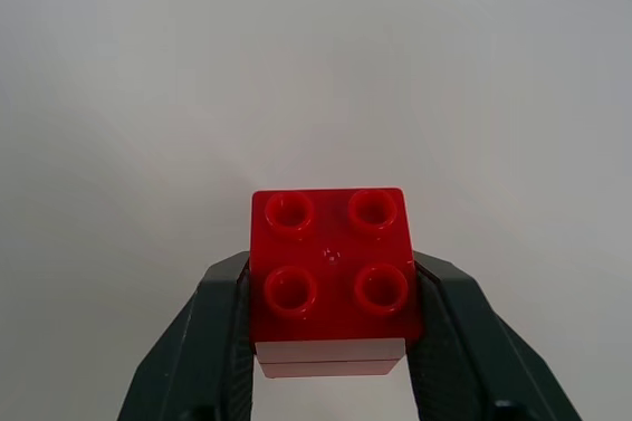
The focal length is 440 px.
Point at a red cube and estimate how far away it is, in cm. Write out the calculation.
Position in the image: (335, 311)
Edge pixels: (250, 284), (415, 280)
Size in the image = sqrt((415 - 250)^2 + (284 - 280)^2) = 165 px
Physical size: about 3.1 cm
Distance = focal length * physical size / size in the image = 440 * 3.1 / 165 = 8.3 cm
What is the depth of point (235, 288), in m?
0.074
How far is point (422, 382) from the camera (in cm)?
7.8
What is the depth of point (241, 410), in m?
0.068
